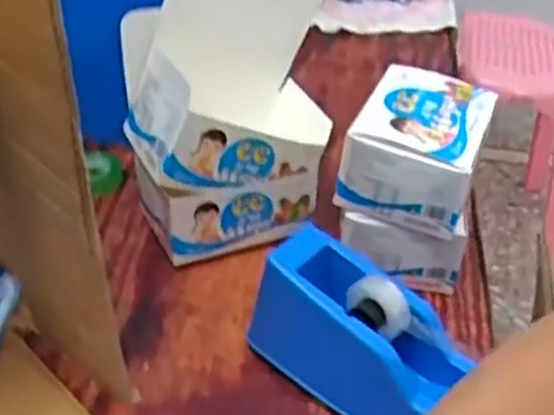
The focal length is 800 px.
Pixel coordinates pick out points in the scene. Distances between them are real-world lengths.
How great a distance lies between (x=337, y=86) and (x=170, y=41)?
0.37m

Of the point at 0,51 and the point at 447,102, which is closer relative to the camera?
the point at 0,51

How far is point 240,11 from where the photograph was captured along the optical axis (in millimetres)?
742

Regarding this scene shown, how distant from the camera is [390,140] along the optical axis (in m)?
0.64

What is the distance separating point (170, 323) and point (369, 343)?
7.23 inches

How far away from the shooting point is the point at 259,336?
64.1 cm

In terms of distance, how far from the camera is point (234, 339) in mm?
669

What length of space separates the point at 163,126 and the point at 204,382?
0.22 m

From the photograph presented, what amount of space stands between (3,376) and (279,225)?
0.28m

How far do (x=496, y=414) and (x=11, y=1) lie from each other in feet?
1.04

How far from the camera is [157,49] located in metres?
0.71

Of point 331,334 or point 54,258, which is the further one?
point 331,334

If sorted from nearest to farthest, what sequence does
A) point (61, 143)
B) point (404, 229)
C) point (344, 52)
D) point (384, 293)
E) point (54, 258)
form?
point (61, 143) < point (54, 258) < point (384, 293) < point (404, 229) < point (344, 52)

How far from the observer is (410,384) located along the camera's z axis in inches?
21.99

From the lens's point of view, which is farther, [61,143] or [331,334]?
[331,334]

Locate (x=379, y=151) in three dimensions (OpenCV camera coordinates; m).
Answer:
(0.082, -0.045, 0.641)

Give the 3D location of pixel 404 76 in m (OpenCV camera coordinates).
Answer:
(0.119, -0.122, 0.742)

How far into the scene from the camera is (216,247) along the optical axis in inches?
28.86

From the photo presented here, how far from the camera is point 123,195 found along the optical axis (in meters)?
0.81

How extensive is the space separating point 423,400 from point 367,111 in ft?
0.81

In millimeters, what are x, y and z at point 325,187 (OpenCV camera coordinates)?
(52, -22, 867)

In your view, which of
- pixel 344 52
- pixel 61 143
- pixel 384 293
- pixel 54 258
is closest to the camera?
pixel 61 143

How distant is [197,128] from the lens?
0.66m
